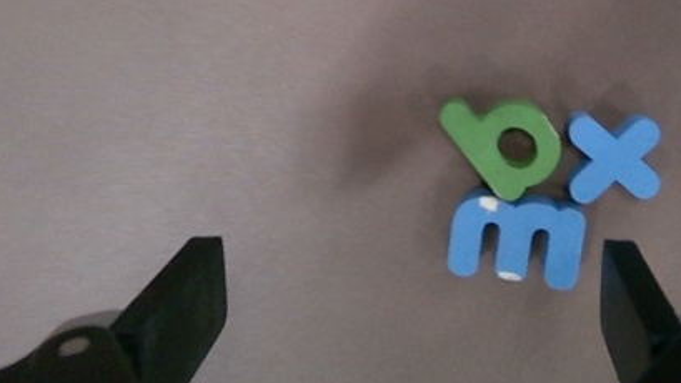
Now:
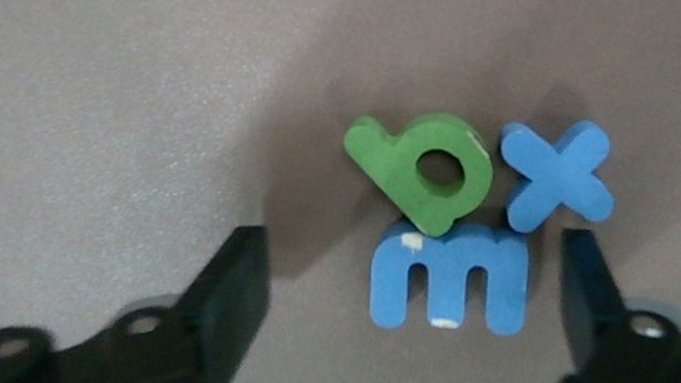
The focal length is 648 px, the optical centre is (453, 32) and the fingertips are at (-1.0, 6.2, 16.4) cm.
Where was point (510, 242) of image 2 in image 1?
[570, 210]
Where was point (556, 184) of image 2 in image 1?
[613, 165]
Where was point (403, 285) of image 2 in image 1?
[478, 240]
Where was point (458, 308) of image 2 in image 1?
[522, 264]
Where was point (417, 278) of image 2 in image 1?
[490, 235]
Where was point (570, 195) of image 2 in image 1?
[623, 175]
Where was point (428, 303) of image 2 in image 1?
[497, 258]
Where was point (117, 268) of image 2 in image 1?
[236, 211]
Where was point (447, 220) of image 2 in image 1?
[519, 188]
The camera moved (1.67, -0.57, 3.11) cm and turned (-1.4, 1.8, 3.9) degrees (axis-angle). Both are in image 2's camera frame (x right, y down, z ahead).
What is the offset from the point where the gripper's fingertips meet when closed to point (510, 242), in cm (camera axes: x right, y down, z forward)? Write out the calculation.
In image 1: (570, 210)
Lens distortion: small
Corrected for the turn = (570, 210) rotated by (1.4, -1.8, -3.9) degrees = (560, 185)
Shift in y = 185 - 242 = -57 px
Pixels from centre = 185 - 32 = 153 px
Depth = (focal length · move down - pixels from centre · move ahead) / shift = (648 · (-0.57) - 153 · 3.11) / (-57) = (-369.36 - 475.83) / (-57) = -845.19 / (-57) = 14.8 cm
Right of the camera = (x - centre x) · depth / focal length = (510 - 453) · 14.8 / 648 = 1.3 cm
Down from the camera = (y - centre y) · depth / focal length = (242 - 32) · 14.8 / 648 = 4.8 cm
Offset = (right, down, depth) - fingertips = (1.3, 4.8, 14.8) - (-1.0, 6.2, 16.4) = (2.3, -1.4, -1.6) cm
Would closing now pinch that exact spot? maybe
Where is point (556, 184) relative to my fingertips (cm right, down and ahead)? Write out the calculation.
In image 1: (613, 165)
Lens distortion: small
Corrected for the turn = (613, 165) rotated by (1.4, -1.8, -3.9) degrees = (599, 137)
Shift in y = 137 - 184 = -47 px
Pixels from centre = 137 - 32 = 105 px
Depth = (focal length · move down - pixels from centre · move ahead) / shift = (648 · (-0.57) - 105 · 3.11) / (-47) = (-369.36 - 326.55) / (-47) = -695.91 / (-47) = 14.8 cm
Right of the camera = (x - centre x) · depth / focal length = (556 - 453) · 14.8 / 648 = 2.4 cm
Down from the camera = (y - centre y) · depth / focal length = (184 - 32) · 14.8 / 648 = 3.5 cm
Offset = (right, down, depth) - fingertips = (2.4, 3.5, 14.8) - (-1.0, 6.2, 16.4) = (3.4, -2.7, -1.6) cm
Would closing now pinch that exact spot? no
